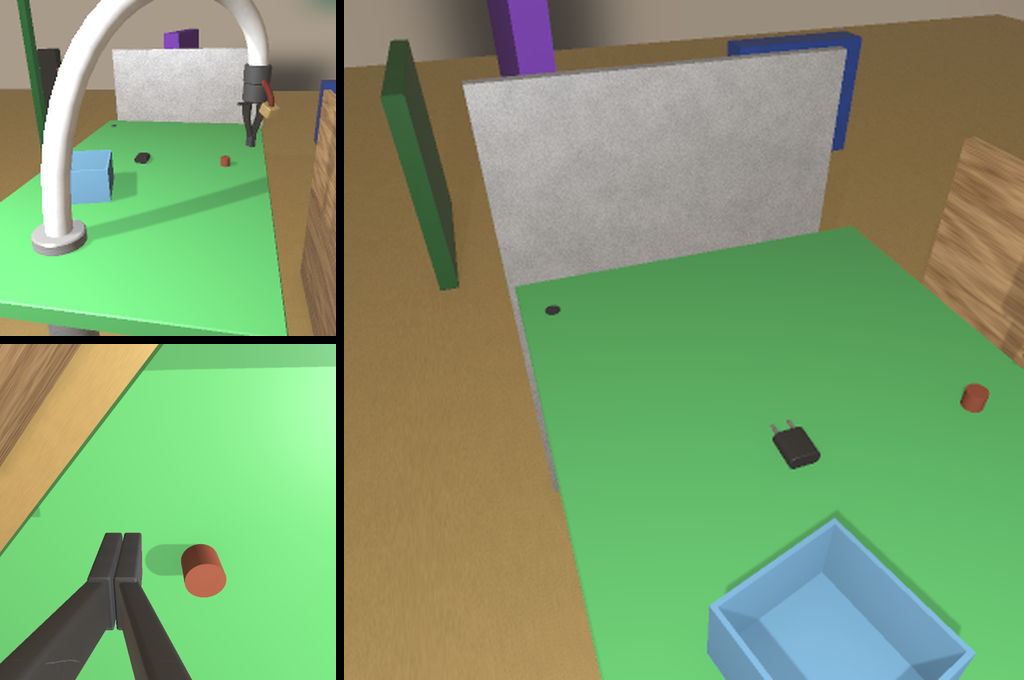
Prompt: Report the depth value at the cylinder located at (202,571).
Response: roughly 15.0 centimetres

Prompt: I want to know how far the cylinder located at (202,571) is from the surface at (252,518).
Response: roughly 4.5 centimetres

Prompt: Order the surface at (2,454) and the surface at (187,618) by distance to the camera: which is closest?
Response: the surface at (187,618)

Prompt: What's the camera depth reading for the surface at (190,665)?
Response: roughly 21.4 centimetres

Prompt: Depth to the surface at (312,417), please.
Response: roughly 13.9 centimetres

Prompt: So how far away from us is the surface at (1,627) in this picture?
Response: roughly 18.8 centimetres

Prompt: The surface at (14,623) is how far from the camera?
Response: roughly 18.7 centimetres

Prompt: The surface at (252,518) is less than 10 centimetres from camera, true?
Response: no

